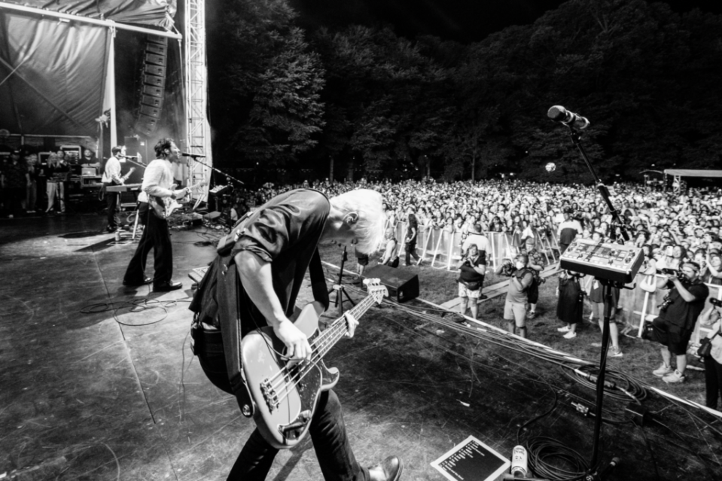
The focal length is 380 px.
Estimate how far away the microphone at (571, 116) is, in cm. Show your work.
Opposite edges: (548, 108), (588, 126)
Real span across the line of sight: about 23.7 cm
Span in pixels = sqrt((588 - 548)^2 + (126 - 108)^2) = 44 px
Depth = focal length * real span / span in pixels = 380 * 23.7 / 44 = 204.7 cm
